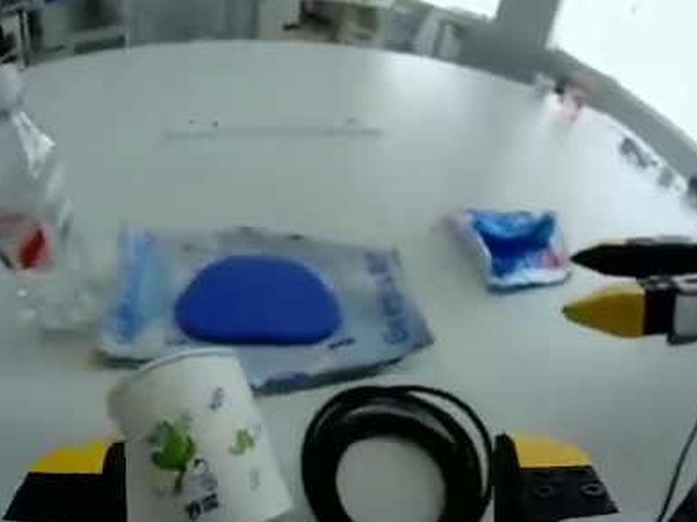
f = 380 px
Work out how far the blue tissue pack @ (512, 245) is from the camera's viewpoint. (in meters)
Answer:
0.357
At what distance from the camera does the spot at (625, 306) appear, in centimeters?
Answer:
16.1
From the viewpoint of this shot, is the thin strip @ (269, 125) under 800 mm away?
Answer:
yep
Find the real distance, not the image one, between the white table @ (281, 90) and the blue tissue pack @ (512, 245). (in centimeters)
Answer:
44.8
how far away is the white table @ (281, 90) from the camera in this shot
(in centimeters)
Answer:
59.2
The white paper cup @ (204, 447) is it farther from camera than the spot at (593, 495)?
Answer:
yep
